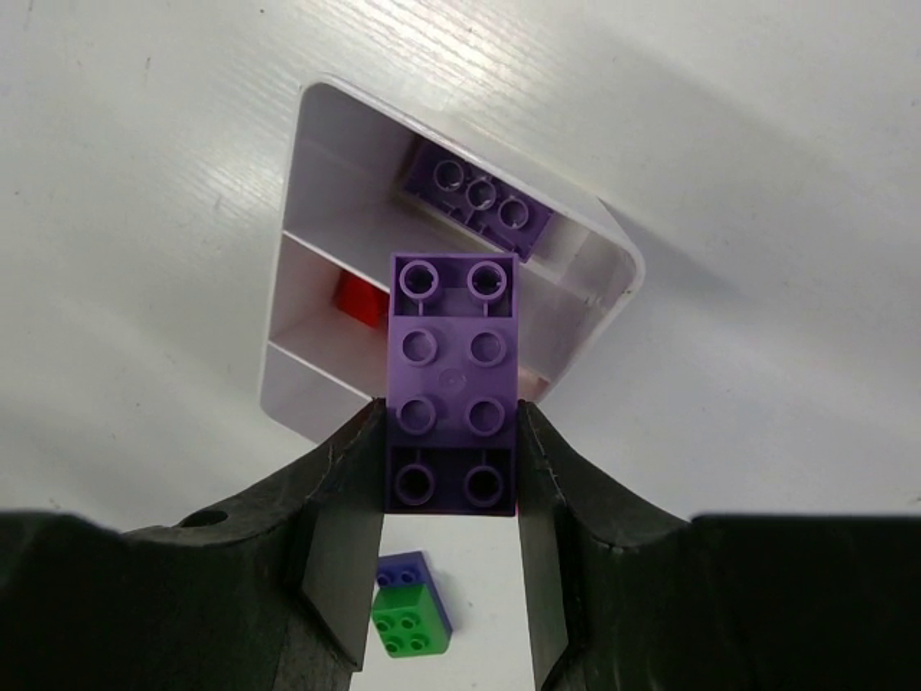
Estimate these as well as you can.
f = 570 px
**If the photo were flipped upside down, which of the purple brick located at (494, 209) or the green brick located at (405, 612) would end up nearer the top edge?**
the green brick

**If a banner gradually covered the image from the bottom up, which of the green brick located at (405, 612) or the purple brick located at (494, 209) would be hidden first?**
the green brick

